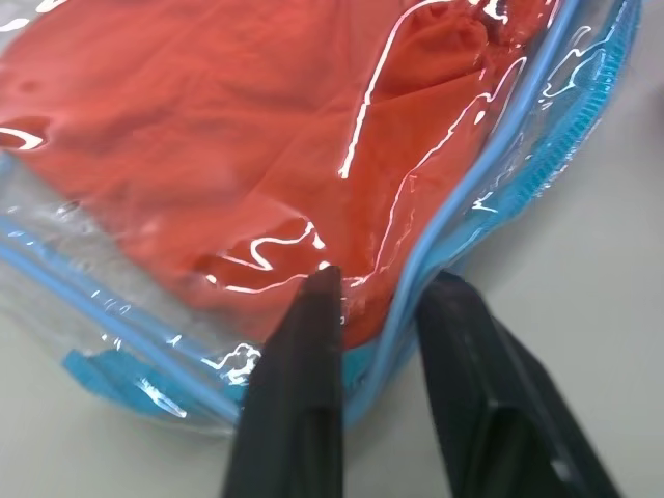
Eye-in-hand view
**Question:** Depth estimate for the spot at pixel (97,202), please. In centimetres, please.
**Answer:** Around 14.5 cm.

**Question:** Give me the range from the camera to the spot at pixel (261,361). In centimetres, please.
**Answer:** Roughly 6.9 cm from the viewpoint.

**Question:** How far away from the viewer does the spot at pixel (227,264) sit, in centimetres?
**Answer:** It's about 12.1 cm away.

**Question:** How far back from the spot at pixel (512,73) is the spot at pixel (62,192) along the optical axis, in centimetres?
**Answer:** Roughly 3.8 cm farther from the camera.

